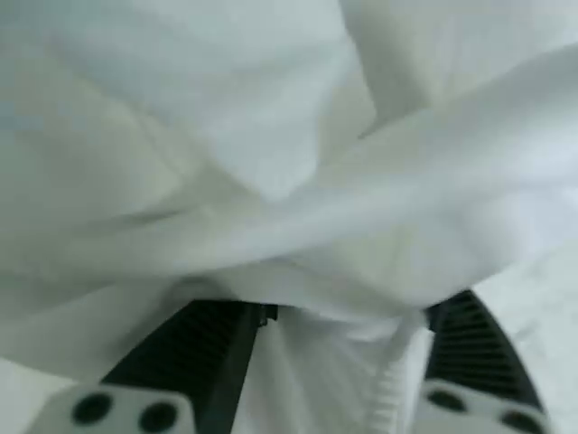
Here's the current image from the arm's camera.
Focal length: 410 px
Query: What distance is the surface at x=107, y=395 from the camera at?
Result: 8.7 cm.
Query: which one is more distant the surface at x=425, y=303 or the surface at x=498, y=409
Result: The surface at x=425, y=303.
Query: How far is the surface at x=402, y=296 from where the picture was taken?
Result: 13.8 cm.
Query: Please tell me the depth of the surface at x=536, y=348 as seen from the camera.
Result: 13.2 cm.
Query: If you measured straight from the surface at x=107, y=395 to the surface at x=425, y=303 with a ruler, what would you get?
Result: 9.7 cm.
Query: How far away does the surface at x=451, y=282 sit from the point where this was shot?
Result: 13.7 cm.
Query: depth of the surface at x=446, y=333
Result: 11.0 cm.
